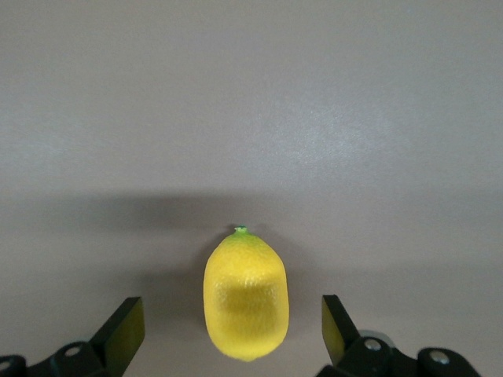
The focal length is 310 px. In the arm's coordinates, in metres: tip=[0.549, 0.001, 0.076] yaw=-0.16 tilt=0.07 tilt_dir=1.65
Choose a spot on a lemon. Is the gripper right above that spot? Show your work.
Lemon: at (246, 294)
Spot straight below the gripper: (236, 284)
Offset right in the picture: about 0.006 m
Offset up in the picture: about -0.006 m
Picture right, in the arm's axes = (cos(yaw), sin(yaw)) = (cos(-0.16), sin(-0.16)) = (0.987, -0.159)
Picture up, in the arm's axes = (-sin(yaw), cos(yaw)) = (0.159, 0.987)
Move = offset right * picture right + offset up * picture up = 0.006 * (0.987, -0.159) + (-0.006) * (0.159, 0.987) = (0.005, -0.007) m
New position = tip + move = (0.549, 0.001) + (0.005, -0.007) = (0.554, -0.006) m
Distance to move = sqrt(0.005^2 + (-0.007)^2) = 0.009 m
Lined up (within 0.02 m)? 0.009 < 0.02, so yes
